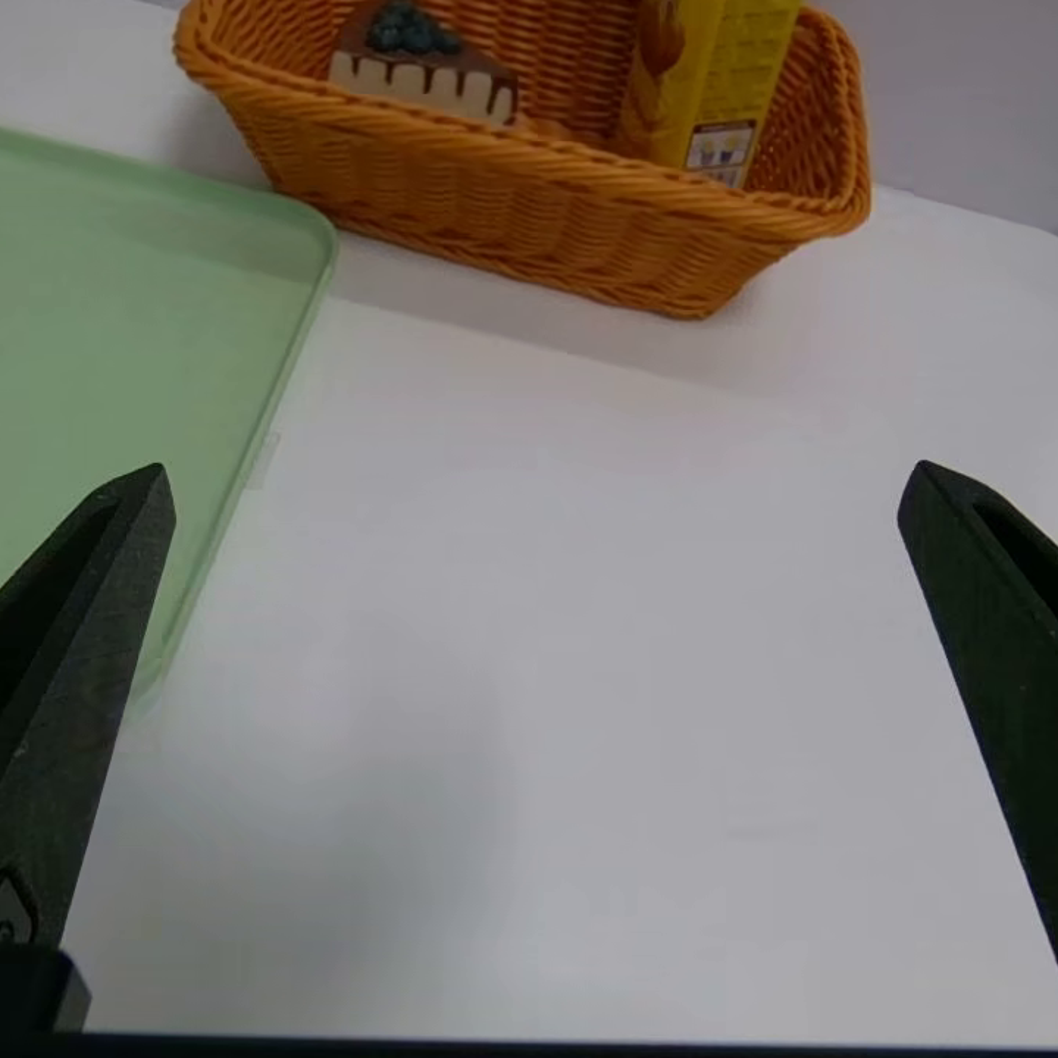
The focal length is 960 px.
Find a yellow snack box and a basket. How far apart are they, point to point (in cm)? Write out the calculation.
Yellow snack box: at (688, 71), depth ≈ 42.1 cm
Basket: at (591, 222), depth ≈ 40.8 cm
Difference across the image ≈ 8.5 cm
Depth difference = 42.1 - 40.8 = 1.3 cm
Total distance = √(difference across the image² + depth difference²) = √(8.5² + 1.3²) = 8.6 cm
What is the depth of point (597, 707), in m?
0.332
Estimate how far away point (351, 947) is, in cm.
27.6
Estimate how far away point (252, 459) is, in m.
0.368
